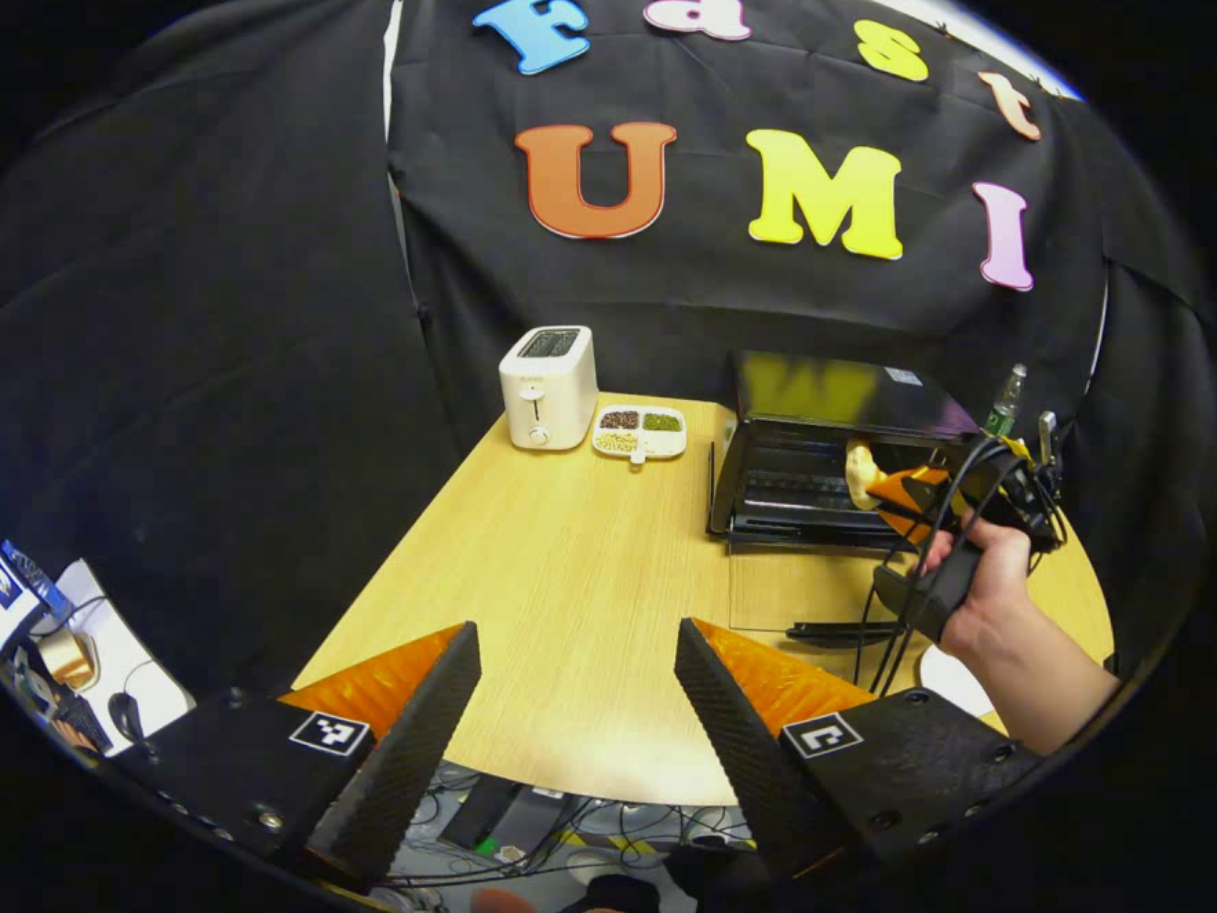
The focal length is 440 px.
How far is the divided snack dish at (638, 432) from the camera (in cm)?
69.6
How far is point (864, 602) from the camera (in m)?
0.392
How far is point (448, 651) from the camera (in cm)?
11.6
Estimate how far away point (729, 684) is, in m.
0.097
